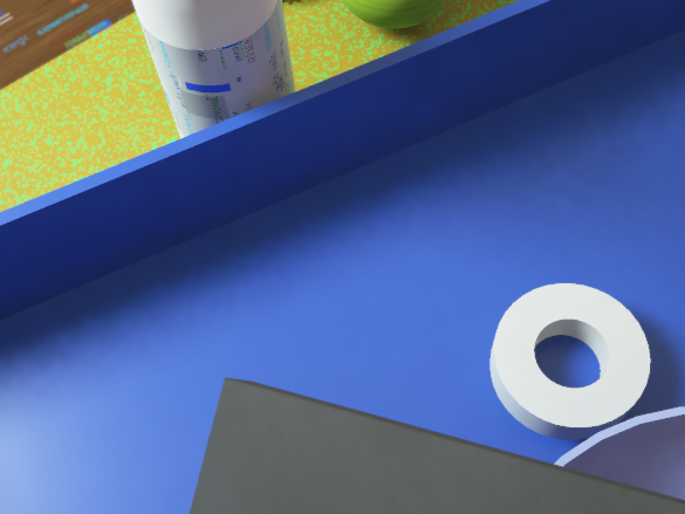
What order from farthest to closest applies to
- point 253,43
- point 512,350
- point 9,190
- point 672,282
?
point 9,190
point 672,282
point 512,350
point 253,43

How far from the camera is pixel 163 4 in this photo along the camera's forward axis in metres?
0.356

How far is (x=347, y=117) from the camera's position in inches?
17.23

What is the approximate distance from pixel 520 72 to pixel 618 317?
135mm

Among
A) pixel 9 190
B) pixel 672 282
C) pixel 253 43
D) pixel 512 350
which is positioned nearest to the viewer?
pixel 253 43

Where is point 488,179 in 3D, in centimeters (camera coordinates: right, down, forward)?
(7.3, -3.9, 47.4)

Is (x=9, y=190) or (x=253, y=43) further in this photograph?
(x=9, y=190)

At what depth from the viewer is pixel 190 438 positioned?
421 mm

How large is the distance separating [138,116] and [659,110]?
272mm

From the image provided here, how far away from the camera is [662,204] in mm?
463

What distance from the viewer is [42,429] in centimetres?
42.6

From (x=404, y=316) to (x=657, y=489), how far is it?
13.3cm

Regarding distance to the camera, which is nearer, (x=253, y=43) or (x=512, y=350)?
(x=253, y=43)

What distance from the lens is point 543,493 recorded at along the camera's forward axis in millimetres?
288

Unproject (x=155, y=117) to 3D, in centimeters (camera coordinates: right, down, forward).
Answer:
(-10.0, -7.4, 50.3)

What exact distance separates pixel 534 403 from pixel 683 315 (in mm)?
90

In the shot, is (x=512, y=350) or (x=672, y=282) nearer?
(x=512, y=350)

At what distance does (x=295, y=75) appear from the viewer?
20.15 inches

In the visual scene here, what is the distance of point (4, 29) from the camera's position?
173.5cm

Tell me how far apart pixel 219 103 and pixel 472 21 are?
0.393 feet

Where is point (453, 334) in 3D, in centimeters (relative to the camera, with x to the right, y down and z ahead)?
(5.1, 3.6, 43.8)

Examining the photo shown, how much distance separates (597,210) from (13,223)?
0.271 m

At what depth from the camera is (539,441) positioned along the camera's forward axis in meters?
0.413
